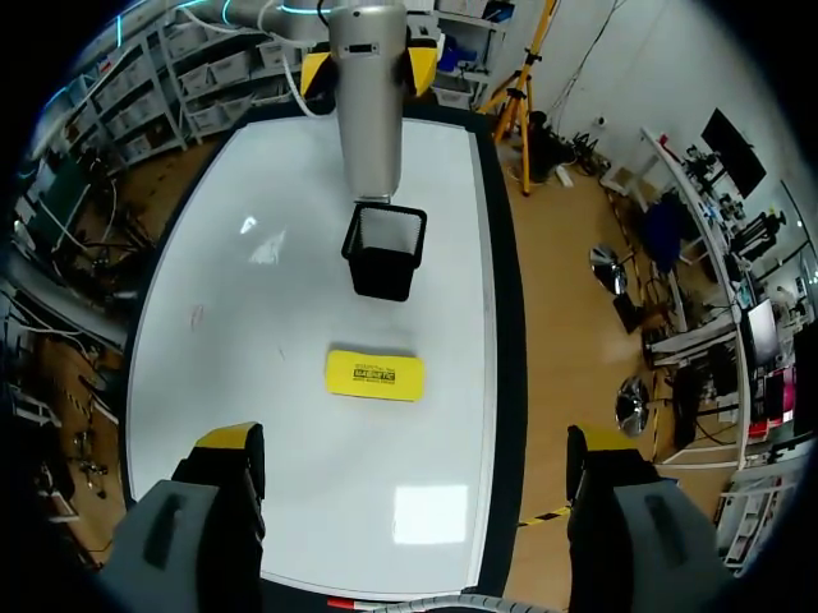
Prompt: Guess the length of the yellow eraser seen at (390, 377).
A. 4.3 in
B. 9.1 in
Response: A.

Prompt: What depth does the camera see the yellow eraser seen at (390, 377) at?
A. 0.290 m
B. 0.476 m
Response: A.

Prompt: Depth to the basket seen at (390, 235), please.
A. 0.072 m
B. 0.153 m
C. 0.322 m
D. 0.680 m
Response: C.

